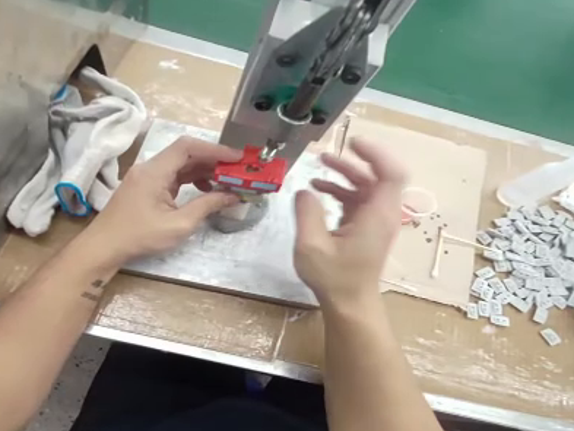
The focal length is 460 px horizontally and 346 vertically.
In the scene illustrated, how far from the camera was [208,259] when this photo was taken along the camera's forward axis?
0.369m

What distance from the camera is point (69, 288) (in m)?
0.281

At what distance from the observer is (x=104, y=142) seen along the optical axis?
0.352 m

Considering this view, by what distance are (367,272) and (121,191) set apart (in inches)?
7.04

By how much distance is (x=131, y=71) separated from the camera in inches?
19.16

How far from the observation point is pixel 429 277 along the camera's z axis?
44.3cm

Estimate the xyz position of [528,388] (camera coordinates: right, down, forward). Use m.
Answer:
(0.213, 0.206, 0.417)

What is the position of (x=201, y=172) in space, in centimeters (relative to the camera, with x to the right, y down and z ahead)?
(-6.4, -4.1, 34.0)

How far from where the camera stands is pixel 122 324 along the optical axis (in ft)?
1.108

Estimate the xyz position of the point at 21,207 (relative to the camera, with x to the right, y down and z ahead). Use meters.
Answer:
(-0.208, -0.010, 0.338)

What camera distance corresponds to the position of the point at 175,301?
356 millimetres

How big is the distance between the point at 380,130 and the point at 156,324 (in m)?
0.354

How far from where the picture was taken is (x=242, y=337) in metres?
0.356

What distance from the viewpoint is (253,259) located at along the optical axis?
14.98 inches
